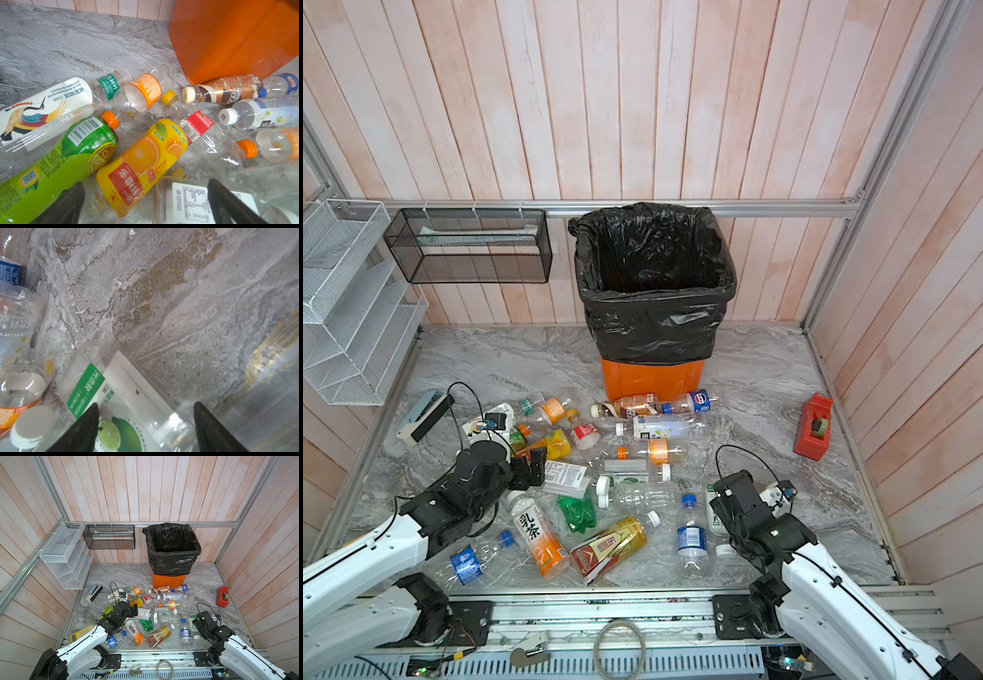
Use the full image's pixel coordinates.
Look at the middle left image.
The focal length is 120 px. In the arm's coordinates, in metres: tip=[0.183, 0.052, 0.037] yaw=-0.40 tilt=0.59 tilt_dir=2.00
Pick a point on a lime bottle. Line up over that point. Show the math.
Lime bottle: pixel (118, 389)
Going straight down, the gripper lands at: (144, 409)
Gap right in the image ≈ -0.013 m
Gap up in the image ≈ 0.017 m
Image right, in the arm's axes = (cos(yaw), sin(yaw)) = (cos(-0.40), sin(-0.40)) = (0.921, -0.389)
Image up, in the arm's axes = (-sin(yaw), cos(yaw)) = (0.389, 0.921)
Move = gap right · image right + gap up · image up = -0.013 · (0.921, -0.389) + 0.017 · (0.389, 0.921) = (-0.005, 0.021) m
New position = tip + move = (0.183, 0.052) + (-0.005, 0.021) = (0.178, 0.073) m
Length of the move = √((-0.005)² + 0.021²) = 0.022 m
Already lined up (within 0.02 m)? 0.022 ≥ 0.02, so no
